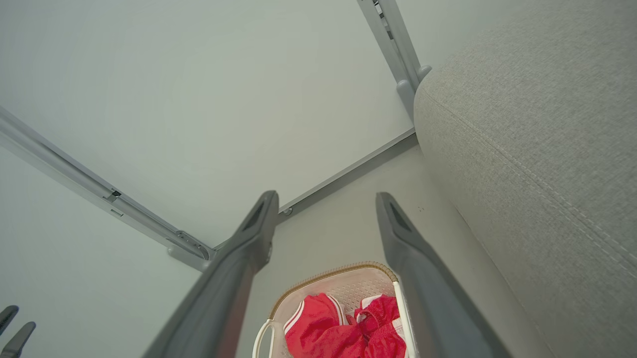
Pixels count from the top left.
less depth (pixel column 201, row 220 vs pixel column 167, row 95): pixel column 167, row 95
less depth (pixel column 244, row 197 vs pixel column 110, row 266): pixel column 110, row 266
pixel column 282, row 160–pixel column 387, row 94 distance: 38.4 centimeters
pixel column 84, row 154 distance from lens: 75.1 centimeters
pixel column 282, row 160 depth (from camera): 81.2 centimeters
estimated 3D distance, pixel column 244, row 197 to pixel column 84, row 154: 51.7 centimeters
Euclidean pixel column 110, row 266–pixel column 201, row 220: 31.2 centimeters
depth of pixel column 387, row 94: 71.1 centimeters
